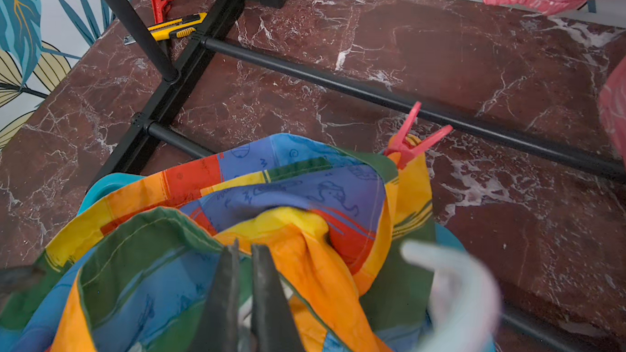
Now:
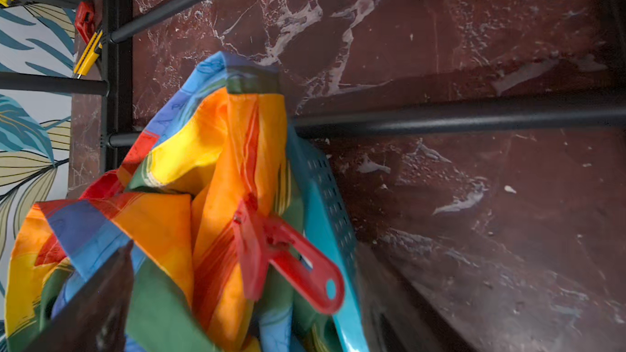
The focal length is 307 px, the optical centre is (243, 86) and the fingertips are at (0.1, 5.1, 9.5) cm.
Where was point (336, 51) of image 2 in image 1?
[436, 213]
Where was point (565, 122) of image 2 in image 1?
out of view
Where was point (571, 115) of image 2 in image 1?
out of view
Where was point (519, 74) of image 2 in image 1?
[579, 327]
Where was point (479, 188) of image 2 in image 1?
out of view
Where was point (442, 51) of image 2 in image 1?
[526, 272]
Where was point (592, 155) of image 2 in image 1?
out of view
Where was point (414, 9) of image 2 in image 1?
[512, 228]
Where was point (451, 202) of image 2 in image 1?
out of view
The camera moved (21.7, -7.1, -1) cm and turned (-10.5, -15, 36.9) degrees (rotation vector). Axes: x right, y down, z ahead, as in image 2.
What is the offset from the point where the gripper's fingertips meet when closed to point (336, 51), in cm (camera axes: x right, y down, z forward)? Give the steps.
In image 1: (436, 213)
Lens distortion: small
Corrected for the turn = (436, 213) rotated by (10.5, 15, -36.9) degrees = (596, -21)
Disparity in x = 596 - 336 = 260 px
Pixels from centre = 596 - 243 = 353 px
Depth = (focal length * move right - pixels from centre * move ahead) / disparity = (307 * 21.7 - 353 * (-1)) / 260 = (6661.9 - (-353)) / 260 = 7014.9 / 260 = 27.0 cm
Right of the camera: about 8.3 cm
Down from the camera: about -2.8 cm
From the fingertips = (right, down, depth) - fingertips = (8.3, -2.8, 27.0) - (0.1, 5.1, 9.5) = (8.2, -7.9, 17.5) cm
Between the fingers? no
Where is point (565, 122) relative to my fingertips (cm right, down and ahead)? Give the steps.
In image 1: out of view, so can't triangulate
Estimated depth: about 15.7 cm
Right of the camera = (x - centre x) * depth / focal length = (565 - 243) * 15.7 / 307 = 16.5 cm
Down from the camera = (y - centre y) * depth / focal length = (122 - 86) * 15.7 / 307 = 1.8 cm
From the fingertips = (right, down, depth) - fingertips = (16.5, 1.8, 15.7) - (0.1, 5.1, 9.5) = (16.4, -3.3, 6.2) cm
Between the fingers? no
